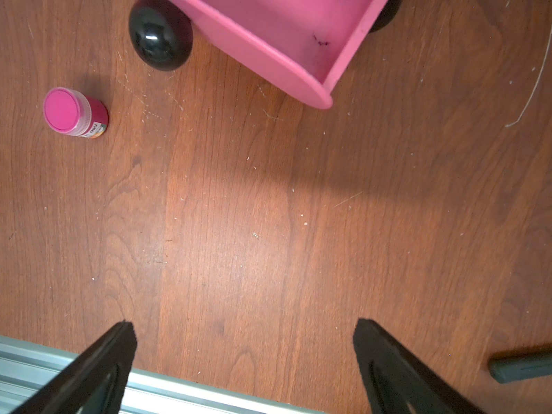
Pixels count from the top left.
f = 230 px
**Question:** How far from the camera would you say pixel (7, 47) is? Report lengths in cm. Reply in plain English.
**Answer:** Approximately 17.7 cm.

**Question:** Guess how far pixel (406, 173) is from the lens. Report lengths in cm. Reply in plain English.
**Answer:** Maybe 20.5 cm.

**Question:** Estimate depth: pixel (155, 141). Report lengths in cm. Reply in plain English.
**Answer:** About 19.5 cm.

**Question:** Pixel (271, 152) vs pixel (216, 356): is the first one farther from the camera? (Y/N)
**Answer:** N.

